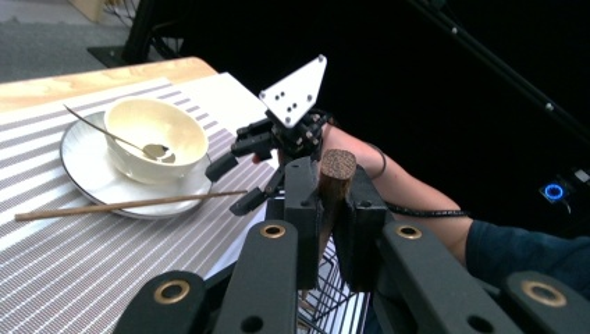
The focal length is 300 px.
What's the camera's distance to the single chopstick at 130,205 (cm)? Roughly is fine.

32

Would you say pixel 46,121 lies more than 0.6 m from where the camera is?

nope

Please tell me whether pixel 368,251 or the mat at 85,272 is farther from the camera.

mat at 85,272

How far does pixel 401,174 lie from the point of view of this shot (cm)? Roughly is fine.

43

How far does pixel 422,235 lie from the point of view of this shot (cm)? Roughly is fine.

7

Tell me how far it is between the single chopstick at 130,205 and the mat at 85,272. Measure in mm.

73

